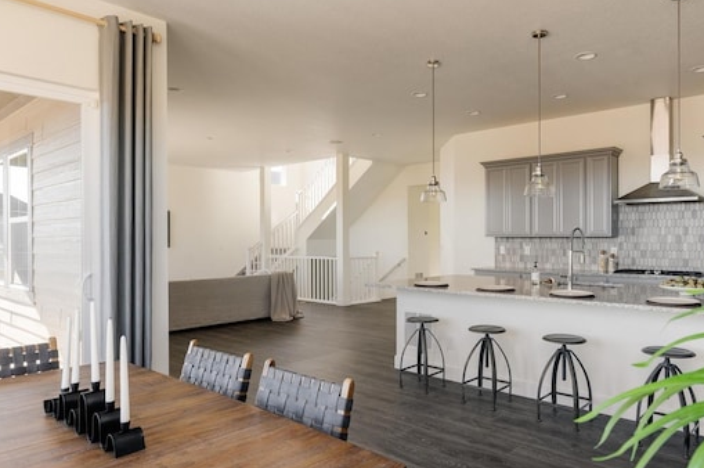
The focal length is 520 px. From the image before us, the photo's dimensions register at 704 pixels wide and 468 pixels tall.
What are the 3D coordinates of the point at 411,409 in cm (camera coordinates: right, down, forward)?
(47, 137, 403)

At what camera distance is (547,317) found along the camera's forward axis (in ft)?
13.7

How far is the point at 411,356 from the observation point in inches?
203

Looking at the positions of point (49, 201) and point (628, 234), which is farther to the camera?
point (628, 234)

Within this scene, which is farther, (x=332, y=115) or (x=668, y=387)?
(x=332, y=115)

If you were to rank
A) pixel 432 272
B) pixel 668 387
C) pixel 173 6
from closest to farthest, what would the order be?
pixel 668 387 < pixel 173 6 < pixel 432 272

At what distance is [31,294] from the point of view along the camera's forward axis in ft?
15.3

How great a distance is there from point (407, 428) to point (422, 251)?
842 cm

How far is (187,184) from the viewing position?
12.4 metres

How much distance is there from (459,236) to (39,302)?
553 centimetres

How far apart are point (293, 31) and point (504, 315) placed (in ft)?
9.56

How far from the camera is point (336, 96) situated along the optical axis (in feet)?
19.4

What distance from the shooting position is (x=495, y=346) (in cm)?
452

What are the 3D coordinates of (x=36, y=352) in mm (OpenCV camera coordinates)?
(-1423, 536, 2436)

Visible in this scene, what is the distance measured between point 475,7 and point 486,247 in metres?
4.54

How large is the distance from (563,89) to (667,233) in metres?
2.13

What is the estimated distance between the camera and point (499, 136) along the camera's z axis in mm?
7355

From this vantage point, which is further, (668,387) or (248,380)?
(248,380)

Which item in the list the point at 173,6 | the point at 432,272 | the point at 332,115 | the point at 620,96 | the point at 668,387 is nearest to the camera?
the point at 668,387

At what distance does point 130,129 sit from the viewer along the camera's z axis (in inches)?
142

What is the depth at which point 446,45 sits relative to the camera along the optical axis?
168 inches

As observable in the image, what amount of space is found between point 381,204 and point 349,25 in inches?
330

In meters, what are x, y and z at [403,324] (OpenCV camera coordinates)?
(0.52, 0.91, 5.19)
